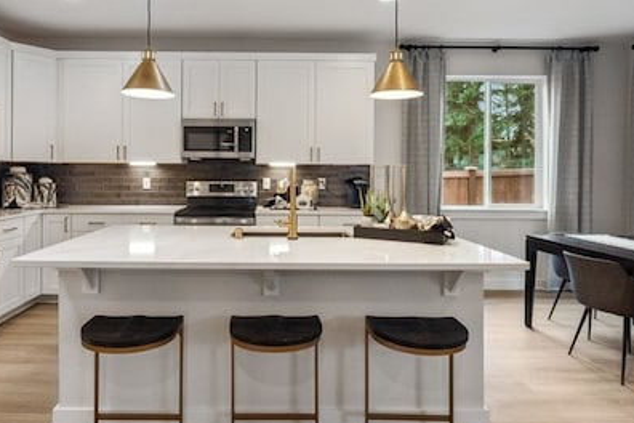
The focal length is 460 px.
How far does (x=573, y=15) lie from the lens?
408 cm

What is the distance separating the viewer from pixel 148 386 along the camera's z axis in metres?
2.20

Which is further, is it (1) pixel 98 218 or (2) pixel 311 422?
(1) pixel 98 218

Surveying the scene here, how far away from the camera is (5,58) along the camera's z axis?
12.3 feet

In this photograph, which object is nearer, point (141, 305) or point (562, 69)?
point (141, 305)

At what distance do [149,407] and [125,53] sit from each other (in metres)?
3.33

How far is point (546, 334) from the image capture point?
12.6 ft

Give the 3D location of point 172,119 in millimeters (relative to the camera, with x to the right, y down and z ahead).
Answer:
(-1430, -905, 4292)

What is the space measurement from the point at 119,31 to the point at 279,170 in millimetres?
2132

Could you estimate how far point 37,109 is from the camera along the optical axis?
159 inches

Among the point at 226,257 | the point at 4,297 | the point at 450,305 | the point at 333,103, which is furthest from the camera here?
the point at 333,103

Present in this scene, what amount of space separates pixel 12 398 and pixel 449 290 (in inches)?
95.0

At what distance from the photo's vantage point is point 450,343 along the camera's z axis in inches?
75.0

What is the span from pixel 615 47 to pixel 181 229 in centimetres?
495

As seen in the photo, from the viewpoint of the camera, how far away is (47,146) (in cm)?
413

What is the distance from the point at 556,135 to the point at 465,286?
3.34 m

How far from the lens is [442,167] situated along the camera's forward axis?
4.81m

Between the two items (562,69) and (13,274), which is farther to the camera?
(562,69)

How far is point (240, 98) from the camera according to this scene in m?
4.31

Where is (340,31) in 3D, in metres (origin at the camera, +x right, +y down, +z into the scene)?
(0.21, -1.76, 4.35)

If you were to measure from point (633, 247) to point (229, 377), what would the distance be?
2.95 metres

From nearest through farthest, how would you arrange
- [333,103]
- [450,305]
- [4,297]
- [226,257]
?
[226,257] < [450,305] < [4,297] < [333,103]

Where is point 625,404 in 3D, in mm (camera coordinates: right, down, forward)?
(1665, 1040, 2777)
